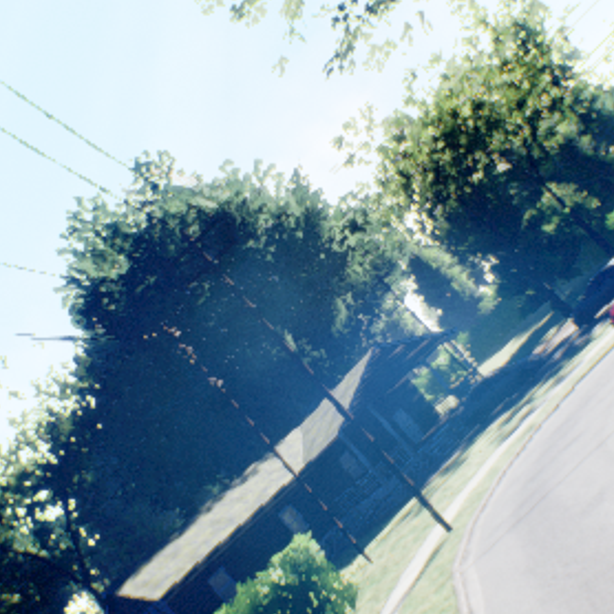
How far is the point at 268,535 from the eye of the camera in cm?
3602

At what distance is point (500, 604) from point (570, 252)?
172ft

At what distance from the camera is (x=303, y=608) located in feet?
67.1

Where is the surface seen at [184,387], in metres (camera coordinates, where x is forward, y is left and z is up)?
(52.41, 9.01, -6.04)

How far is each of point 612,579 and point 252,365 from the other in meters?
43.4

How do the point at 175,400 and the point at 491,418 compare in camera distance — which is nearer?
the point at 491,418

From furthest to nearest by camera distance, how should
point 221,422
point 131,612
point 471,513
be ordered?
point 221,422 > point 131,612 > point 471,513

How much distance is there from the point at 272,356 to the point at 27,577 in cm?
2202

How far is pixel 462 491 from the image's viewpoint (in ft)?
77.2

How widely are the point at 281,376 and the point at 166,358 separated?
8899mm

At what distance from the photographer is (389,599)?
61.0 feet

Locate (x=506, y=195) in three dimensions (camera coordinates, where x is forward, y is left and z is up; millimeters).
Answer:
(62098, -17698, 9745)

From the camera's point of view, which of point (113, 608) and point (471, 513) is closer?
point (471, 513)

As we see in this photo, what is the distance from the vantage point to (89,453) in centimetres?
5415

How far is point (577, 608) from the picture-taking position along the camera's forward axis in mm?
9815

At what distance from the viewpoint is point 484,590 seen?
1364cm

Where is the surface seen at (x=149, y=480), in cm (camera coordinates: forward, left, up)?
(4885, 1084, -1203)

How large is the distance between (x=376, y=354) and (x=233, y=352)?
17.3 metres

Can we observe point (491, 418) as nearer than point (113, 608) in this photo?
Yes

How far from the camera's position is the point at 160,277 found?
5477 cm

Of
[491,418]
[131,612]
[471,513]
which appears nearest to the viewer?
[471,513]

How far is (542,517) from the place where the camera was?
48.1ft

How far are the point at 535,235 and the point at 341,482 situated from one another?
103ft
